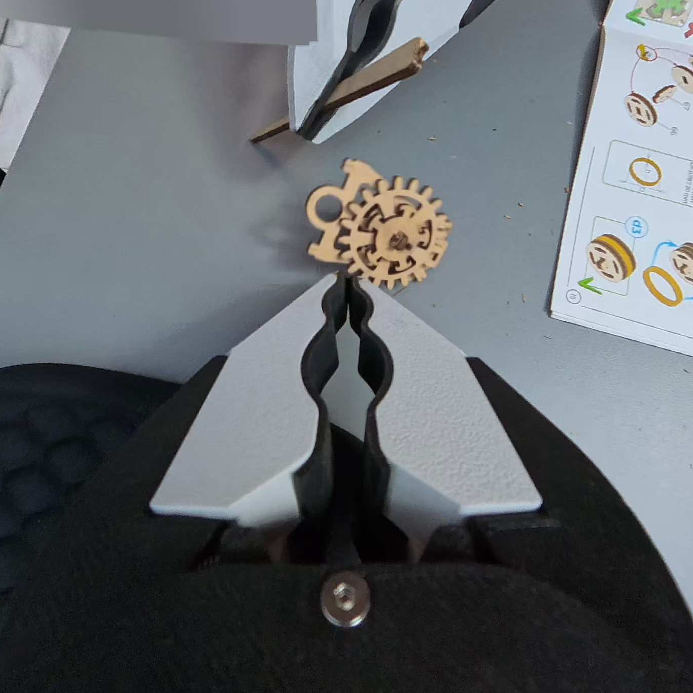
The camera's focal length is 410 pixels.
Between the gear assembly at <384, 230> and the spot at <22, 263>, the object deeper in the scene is the spot at <22, 263>.
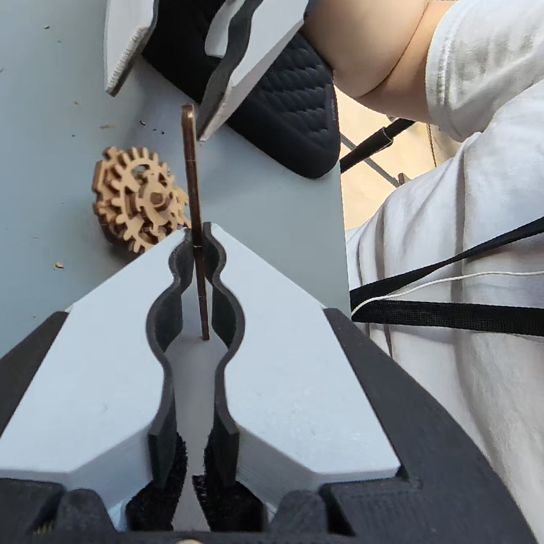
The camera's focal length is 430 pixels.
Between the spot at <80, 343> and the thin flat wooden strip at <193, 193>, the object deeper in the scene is the thin flat wooden strip at <193, 193>.
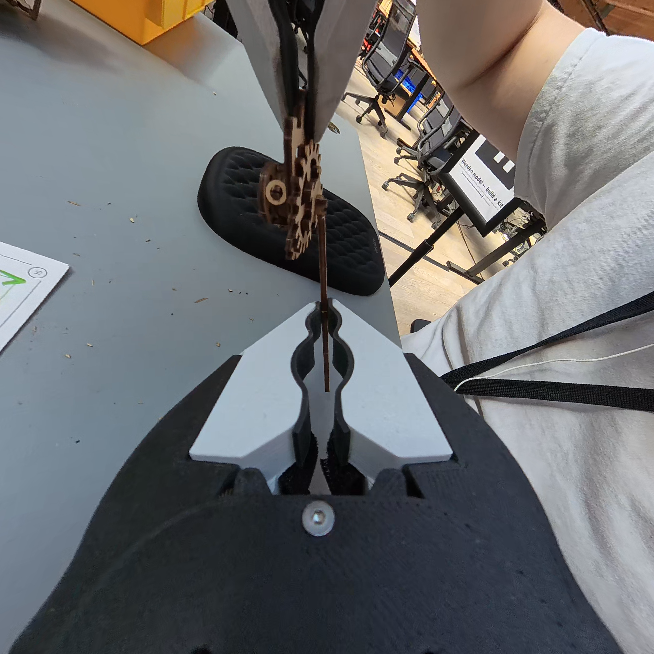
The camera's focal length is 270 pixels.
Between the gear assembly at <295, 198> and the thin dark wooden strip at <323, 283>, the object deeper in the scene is the thin dark wooden strip.
